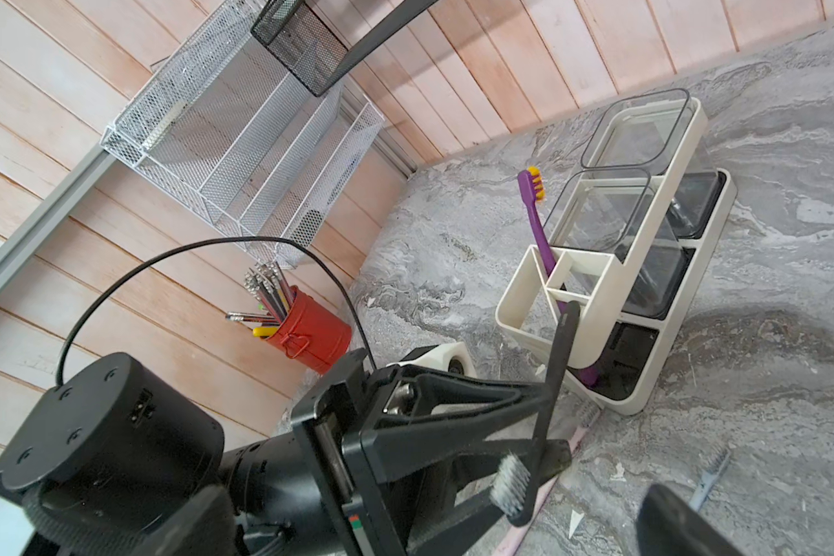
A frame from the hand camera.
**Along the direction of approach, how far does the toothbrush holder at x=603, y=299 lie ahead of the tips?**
20.7 cm

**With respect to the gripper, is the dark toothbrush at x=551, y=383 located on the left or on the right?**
right

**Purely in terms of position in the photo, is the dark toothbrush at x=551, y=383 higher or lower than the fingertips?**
higher

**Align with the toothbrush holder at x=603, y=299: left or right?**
right

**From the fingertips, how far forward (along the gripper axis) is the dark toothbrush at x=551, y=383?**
8.8 cm

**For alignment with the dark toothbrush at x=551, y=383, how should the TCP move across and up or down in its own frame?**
right by 4.9 cm; down by 4.1 cm

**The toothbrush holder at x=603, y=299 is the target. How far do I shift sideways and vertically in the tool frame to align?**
right by 11.7 cm; down by 7.1 cm

